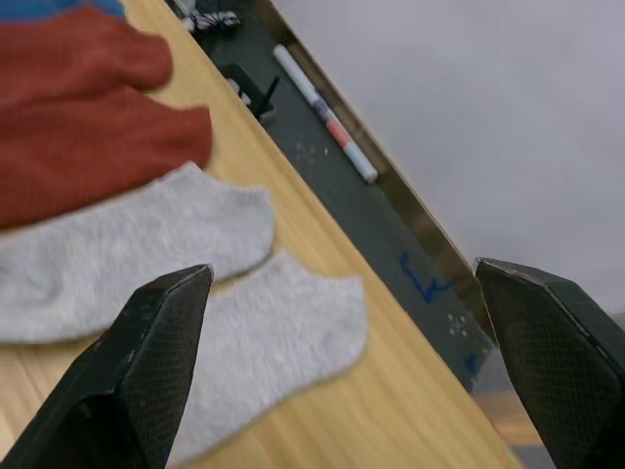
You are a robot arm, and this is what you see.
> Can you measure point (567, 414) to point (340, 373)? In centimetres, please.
The distance is about 18.5 cm.
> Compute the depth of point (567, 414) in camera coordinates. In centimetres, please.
6.7 cm from the camera.
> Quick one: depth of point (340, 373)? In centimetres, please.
It's about 24.0 cm away.
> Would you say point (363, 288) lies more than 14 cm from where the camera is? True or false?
true
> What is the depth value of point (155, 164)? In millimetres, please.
I'd estimate 282 mm.
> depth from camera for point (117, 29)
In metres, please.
That's 0.326 m.
